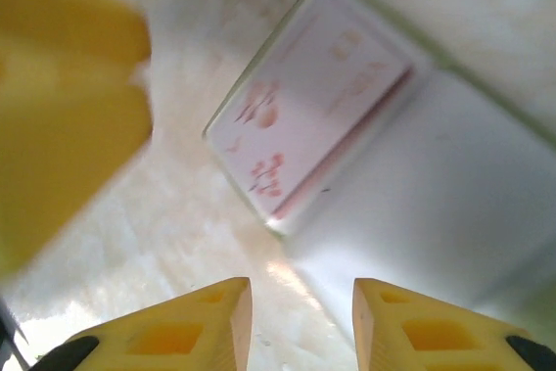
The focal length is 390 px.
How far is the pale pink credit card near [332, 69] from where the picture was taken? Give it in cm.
17

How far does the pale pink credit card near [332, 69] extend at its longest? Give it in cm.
10

